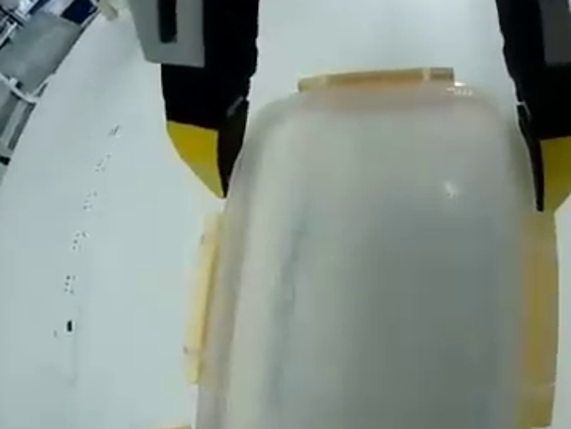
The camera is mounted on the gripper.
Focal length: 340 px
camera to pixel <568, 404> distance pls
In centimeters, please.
I'd say 9.8 cm.
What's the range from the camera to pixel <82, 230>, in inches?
12.4 in from the camera.
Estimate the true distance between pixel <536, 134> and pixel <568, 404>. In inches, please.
Estimated: 5.2 in.
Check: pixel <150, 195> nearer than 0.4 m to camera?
Yep.
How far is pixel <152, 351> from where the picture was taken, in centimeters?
I'd say 21.3 cm.
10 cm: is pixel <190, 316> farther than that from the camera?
Yep.
